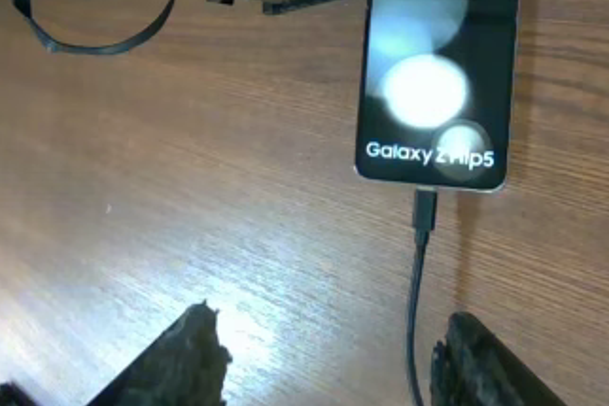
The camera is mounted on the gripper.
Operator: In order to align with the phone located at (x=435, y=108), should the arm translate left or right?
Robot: Right!
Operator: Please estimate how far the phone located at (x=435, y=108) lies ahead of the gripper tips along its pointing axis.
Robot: 0.190 meters forward.
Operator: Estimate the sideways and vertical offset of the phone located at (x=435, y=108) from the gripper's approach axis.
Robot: 0.046 meters right, 0.046 meters down.
